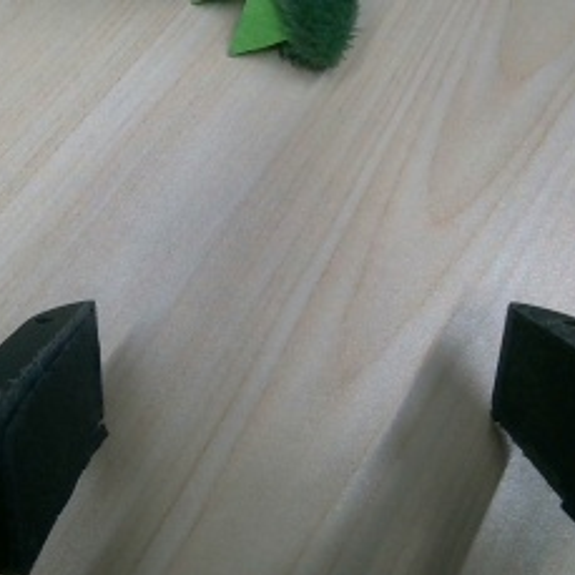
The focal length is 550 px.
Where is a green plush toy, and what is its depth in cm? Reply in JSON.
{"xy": [305, 28], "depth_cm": 12.1}
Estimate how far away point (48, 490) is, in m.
0.069
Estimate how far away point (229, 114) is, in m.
0.126
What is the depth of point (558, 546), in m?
0.100
